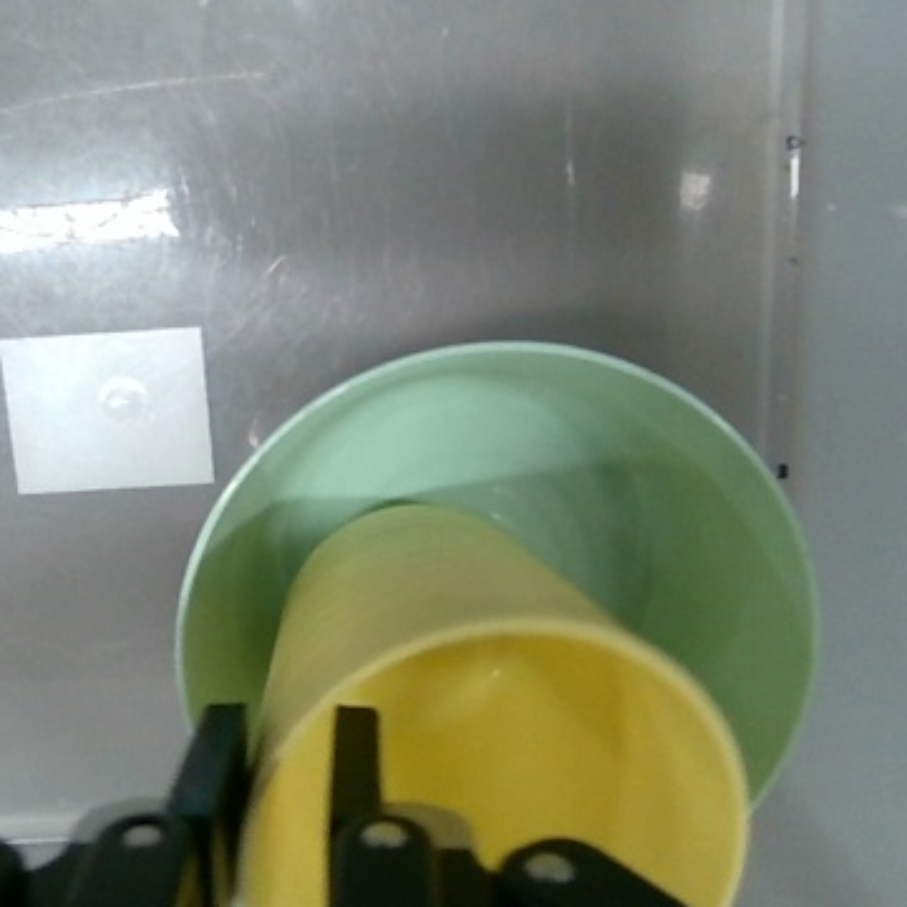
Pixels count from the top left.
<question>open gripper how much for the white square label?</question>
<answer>0.045 meters</answer>
